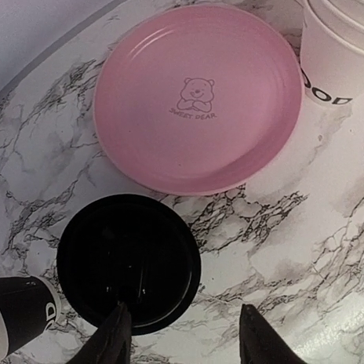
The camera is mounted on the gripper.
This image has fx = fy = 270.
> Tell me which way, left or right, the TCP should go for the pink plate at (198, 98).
right
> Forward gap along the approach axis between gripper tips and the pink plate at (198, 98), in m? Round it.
0.19m
